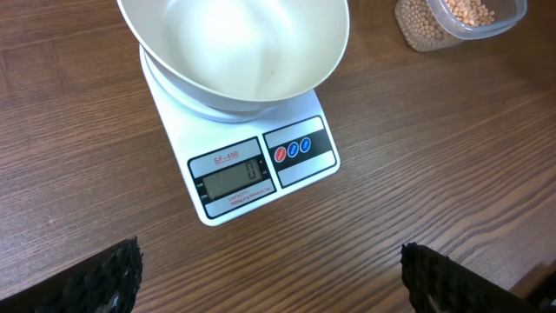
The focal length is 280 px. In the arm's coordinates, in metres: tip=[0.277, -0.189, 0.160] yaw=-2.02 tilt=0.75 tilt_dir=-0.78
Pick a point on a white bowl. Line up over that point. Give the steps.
White bowl: at (246, 52)
Spot straight below the gripper: (220, 238)
Error right in the image ≈ 0.010 m
Error up in the image ≈ 0.167 m
Image right, in the arm's axes = (cos(yaw), sin(yaw)) = (cos(-2.02), sin(-2.02)) = (-0.434, -0.901)
Image up, in the arm's axes = (-sin(yaw), cos(yaw)) = (0.901, -0.434)
Move = error right * image right + error up * image up = 0.010 * (-0.434, -0.901) + 0.167 * (0.901, -0.434) = (0.146, -0.081) m
Target = tip + move = (0.277, -0.189) + (0.146, -0.081) = (0.423, -0.270) m
Distance to move = sqrt(0.146^2 + (-0.081)^2) = 0.167 m
Lined up already (within 0.02 m)? 0.167 >= 0.02, so no
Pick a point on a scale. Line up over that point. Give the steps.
Scale: at (254, 155)
Spot straight below the gripper: (220, 238)
Error right in the image ≈ 0.024 m
Error up in the image ≈ 0.075 m
Image right, in the arm's axes = (cos(yaw), sin(yaw)) = (cos(-2.02), sin(-2.02)) = (-0.434, -0.901)
Image up, in the arm's axes = (-sin(yaw), cos(yaw)) = (0.901, -0.434)
Move = error right * image right + error up * image up = 0.024 * (-0.434, -0.901) + 0.075 * (0.901, -0.434) = (0.057, -0.054) m
Target = tip + move = (0.277, -0.189) + (0.057, -0.054) = (0.334, -0.243) m
Distance to move = sqrt(0.057^2 + (-0.054)^2) = 0.079 m
Lined up already (within 0.02 m)? 0.079 >= 0.02, so no
